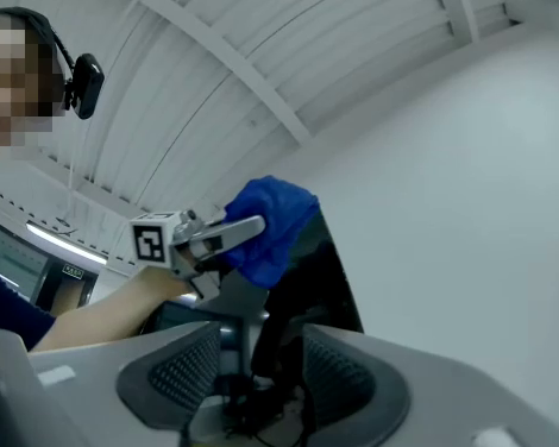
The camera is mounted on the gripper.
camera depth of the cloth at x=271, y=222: 23 cm
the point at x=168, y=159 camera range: 140 cm
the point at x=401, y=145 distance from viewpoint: 78 cm
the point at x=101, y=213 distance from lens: 165 cm
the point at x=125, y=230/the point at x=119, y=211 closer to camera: the point at x=119, y=211
